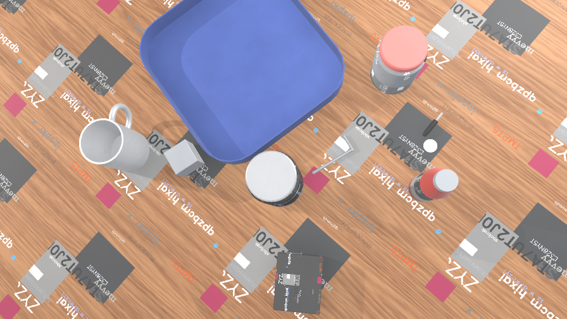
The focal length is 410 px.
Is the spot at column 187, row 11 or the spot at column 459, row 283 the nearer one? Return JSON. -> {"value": "spot at column 459, row 283"}
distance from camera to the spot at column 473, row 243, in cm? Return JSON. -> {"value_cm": 67.8}
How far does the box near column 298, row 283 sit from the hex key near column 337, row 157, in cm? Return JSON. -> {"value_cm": 21.9}
